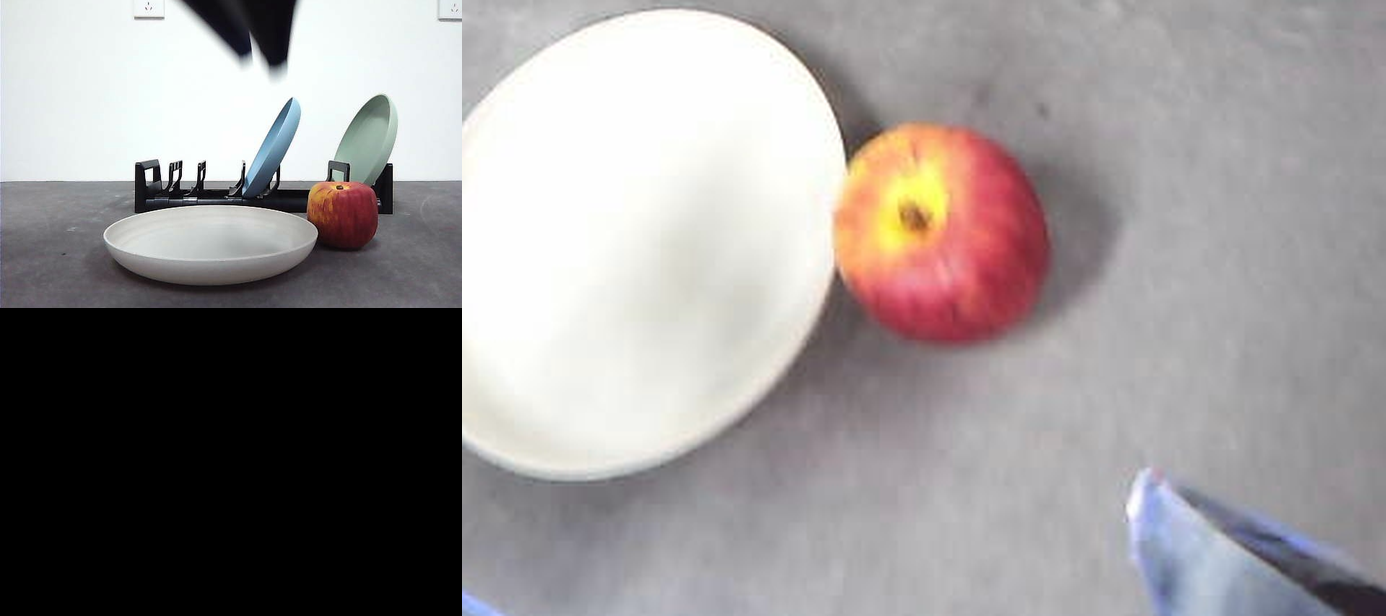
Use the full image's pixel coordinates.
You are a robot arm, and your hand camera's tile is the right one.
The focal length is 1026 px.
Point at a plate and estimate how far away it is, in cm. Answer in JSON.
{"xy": [622, 236], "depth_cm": 44.3}
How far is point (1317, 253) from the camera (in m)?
0.339
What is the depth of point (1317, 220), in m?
0.343
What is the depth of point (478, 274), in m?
0.463
